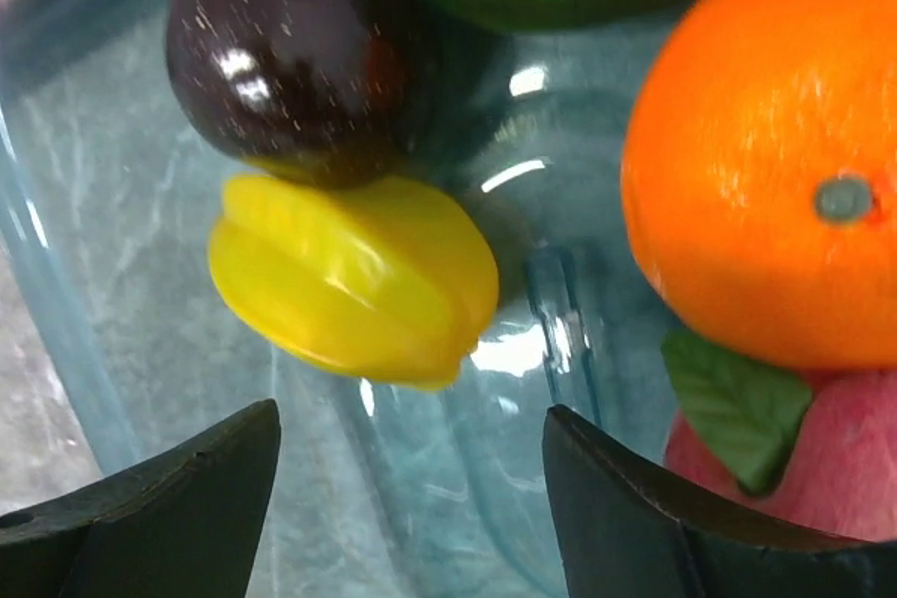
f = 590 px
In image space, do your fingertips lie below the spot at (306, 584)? No
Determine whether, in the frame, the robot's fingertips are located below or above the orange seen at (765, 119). Below
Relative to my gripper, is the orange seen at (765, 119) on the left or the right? Right
